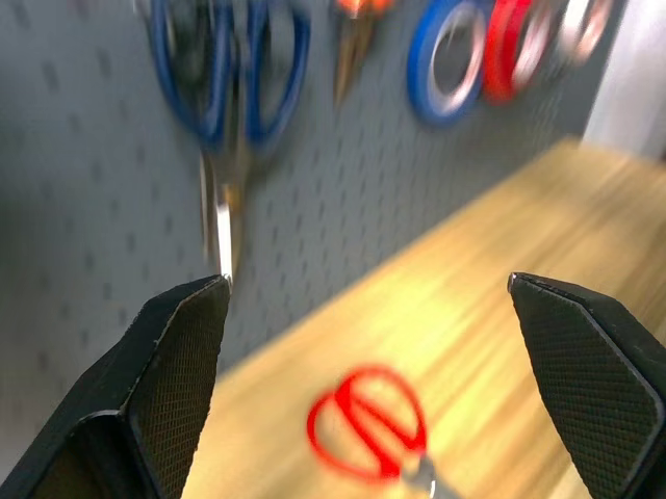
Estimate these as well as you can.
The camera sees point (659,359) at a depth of 0.063 metres.
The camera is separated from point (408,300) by 0.393 metres.
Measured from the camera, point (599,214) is 0.486 metres away.
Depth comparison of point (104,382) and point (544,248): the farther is point (544,248).
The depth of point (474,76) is 0.381 metres.
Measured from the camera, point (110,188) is 0.227 metres away.
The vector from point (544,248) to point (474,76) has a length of 0.198 metres.
